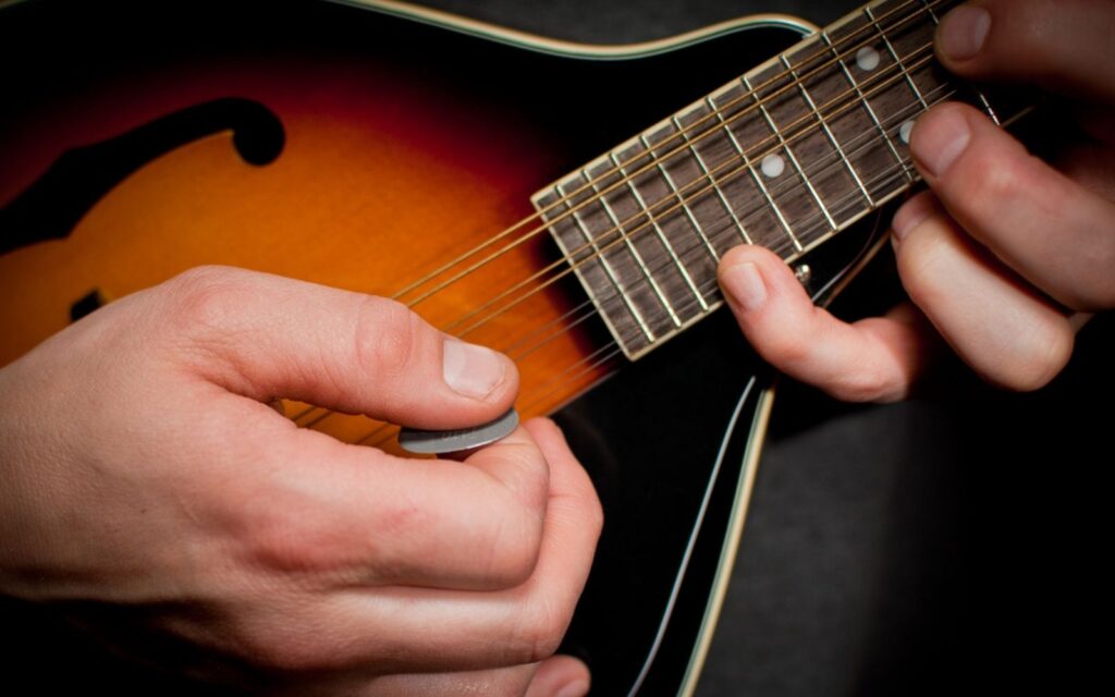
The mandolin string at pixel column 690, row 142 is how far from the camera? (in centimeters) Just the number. 16.8
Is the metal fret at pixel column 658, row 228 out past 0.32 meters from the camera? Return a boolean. False
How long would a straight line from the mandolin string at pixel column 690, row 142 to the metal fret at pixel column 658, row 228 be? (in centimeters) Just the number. 2.0
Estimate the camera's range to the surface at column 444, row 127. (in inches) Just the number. 7.2
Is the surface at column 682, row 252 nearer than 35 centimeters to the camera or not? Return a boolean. True
